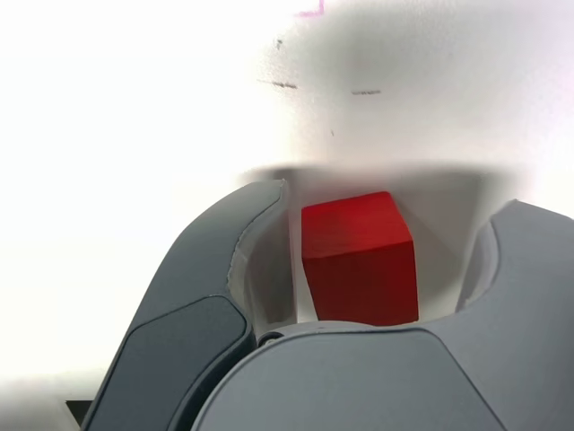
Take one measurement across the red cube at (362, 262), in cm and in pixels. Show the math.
Real span ≈ 3.9 cm
Edge pixels: (306, 273), (414, 253)
Span in pixels = sqrt((414 - 306)^2 + (273 - 253)^2) = 110 px
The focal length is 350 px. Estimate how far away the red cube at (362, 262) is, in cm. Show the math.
Distance from the camera = focal length * real span / span in pixels = 350 * 3.9 / 110 = 12.4 cm
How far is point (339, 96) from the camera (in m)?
0.136
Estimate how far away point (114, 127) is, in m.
0.145
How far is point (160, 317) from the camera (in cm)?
7.3
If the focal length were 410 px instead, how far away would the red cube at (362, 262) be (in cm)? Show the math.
Distance from the camera = focal length * real span / span in pixels = 410 * 3.9 / 110 = 14.5 cm
